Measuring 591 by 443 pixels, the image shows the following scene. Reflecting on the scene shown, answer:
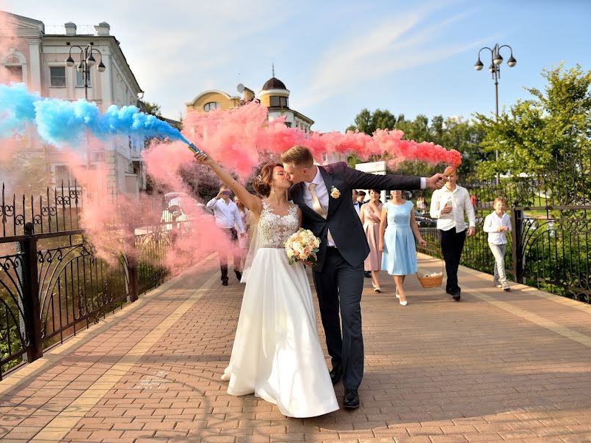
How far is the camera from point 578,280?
7.75m

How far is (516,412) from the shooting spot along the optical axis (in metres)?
3.60

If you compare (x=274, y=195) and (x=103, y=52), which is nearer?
(x=274, y=195)

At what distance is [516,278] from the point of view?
965 cm

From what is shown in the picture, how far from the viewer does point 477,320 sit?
6634mm

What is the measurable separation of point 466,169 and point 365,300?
45.4 m

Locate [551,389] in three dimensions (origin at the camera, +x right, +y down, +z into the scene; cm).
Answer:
(214, 141, 404)

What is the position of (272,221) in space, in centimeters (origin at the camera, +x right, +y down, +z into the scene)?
(-19, 0, 406)

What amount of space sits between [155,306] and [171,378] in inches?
154

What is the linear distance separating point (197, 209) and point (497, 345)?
11372 mm

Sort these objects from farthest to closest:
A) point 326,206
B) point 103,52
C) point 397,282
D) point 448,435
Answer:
1. point 103,52
2. point 397,282
3. point 326,206
4. point 448,435

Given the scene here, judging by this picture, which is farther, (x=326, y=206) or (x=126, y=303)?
(x=126, y=303)

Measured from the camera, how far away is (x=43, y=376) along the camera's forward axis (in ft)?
15.2

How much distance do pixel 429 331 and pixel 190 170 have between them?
9740 millimetres

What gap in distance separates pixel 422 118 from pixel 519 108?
114 feet

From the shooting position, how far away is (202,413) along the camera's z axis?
3.71 metres

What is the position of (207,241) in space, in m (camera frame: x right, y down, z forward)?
(-2.78, 0.62, 14.91)

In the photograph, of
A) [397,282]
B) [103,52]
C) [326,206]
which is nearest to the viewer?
[326,206]

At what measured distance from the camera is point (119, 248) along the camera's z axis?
8169mm

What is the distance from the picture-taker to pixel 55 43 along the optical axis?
63.7 ft

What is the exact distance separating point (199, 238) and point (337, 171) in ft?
37.8

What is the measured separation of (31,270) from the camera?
5107 mm

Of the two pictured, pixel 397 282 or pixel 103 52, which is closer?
pixel 397 282
